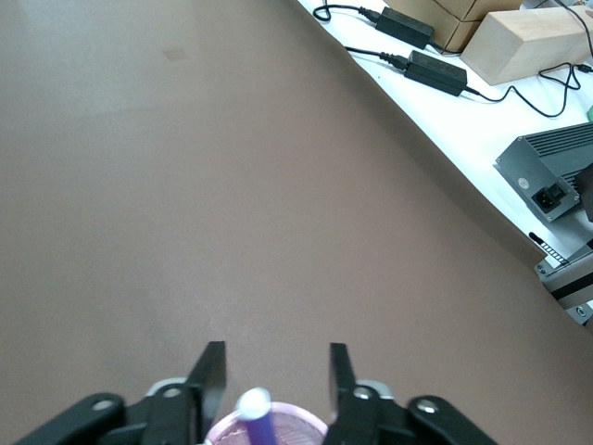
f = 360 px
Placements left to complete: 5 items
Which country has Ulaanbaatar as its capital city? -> Mongolia
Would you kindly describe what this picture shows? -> The picture shows a black two-fingered gripper above a mesh cup containing a pen, with a plain brown surface beneath and a white tabletop at the upper right bearing power adapters, cables, boxes and a grey metal unit.
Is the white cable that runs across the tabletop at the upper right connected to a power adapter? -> The cable connected to the power adapter on the tabletop is black, not white.
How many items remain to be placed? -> There are 5 items remaining to be placed.
Which has the larger depth value, the holder at [309, 430] or the box at [528, 38]? -> the box
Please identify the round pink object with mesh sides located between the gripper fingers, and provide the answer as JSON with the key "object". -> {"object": "mesh cup"}
